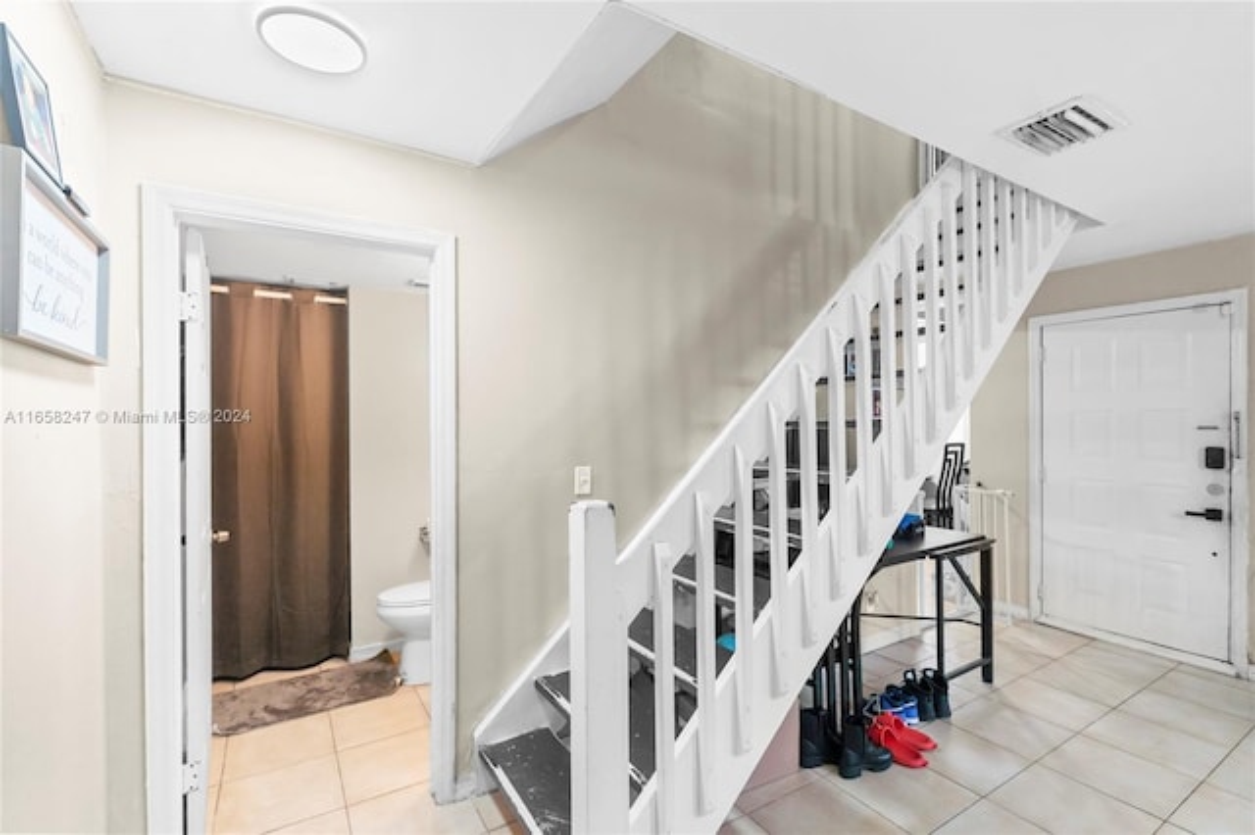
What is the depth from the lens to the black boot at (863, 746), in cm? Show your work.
Edge pixels: (855, 715), (855, 778)
Physical size parallel to the image plane: about 24.8 cm
Size in pixels = 778 - 715 = 63 px
Focal length: about 580 px
Depth = focal length * physical size / size in pixels = 580 * 24.8 / 63 = 228.3 cm
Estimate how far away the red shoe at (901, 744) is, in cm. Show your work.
Edge pixels: (873, 717), (923, 768)
Physical size parallel to the image plane: about 29.6 cm
Size in pixels = sqrt((923 - 873)^2 + (768 - 717)^2) = 71 px
Depth = focal length * physical size / size in pixels = 580 * 29.6 / 71 = 241.8 cm
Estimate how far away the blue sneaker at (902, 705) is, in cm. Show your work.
Edge pixels: (880, 696), (920, 719)
Physical size parallel to the image plane: about 20.9 cm
Size in pixels = sqrt((920 - 880)^2 + (719 - 696)^2) = 46 px
Depth = focal length * physical size / size in pixels = 580 * 20.9 / 46 = 263.5 cm
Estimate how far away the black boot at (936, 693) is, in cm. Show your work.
Edge pixels: (930, 668), (945, 718)
Physical size parallel to the image plane: about 24.4 cm
Size in pixels = sqrt((945 - 930)^2 + (718 - 668)^2) = 52 px
Depth = focal length * physical size / size in pixels = 580 * 24.4 / 52 = 272.2 cm
